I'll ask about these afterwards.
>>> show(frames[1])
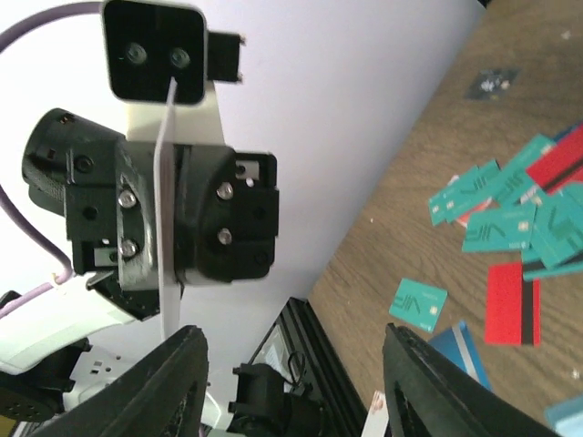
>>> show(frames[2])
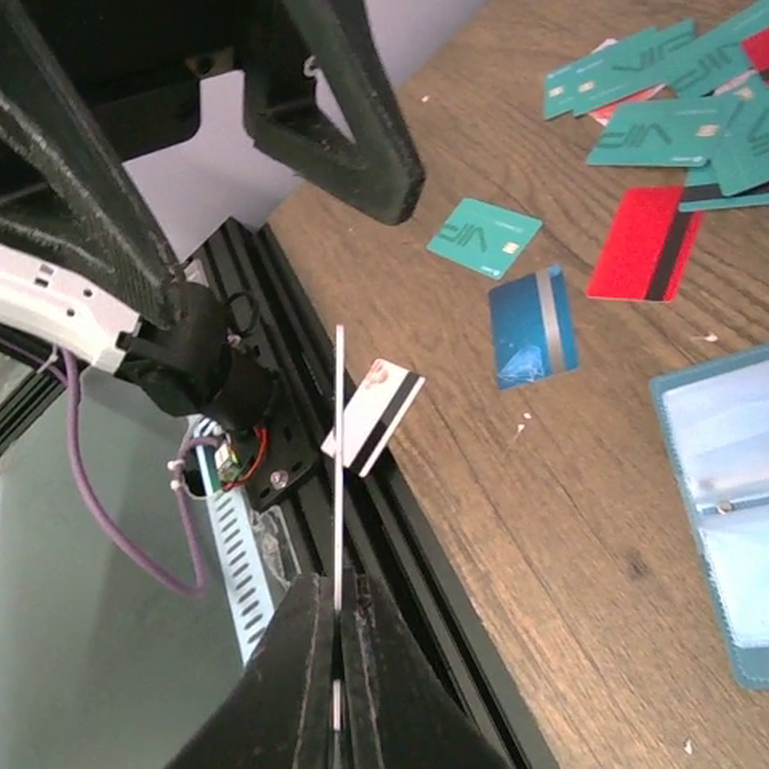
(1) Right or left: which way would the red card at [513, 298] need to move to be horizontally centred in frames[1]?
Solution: left
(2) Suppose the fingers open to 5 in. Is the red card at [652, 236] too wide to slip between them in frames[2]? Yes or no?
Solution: no
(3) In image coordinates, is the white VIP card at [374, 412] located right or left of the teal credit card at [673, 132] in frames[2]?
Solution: left
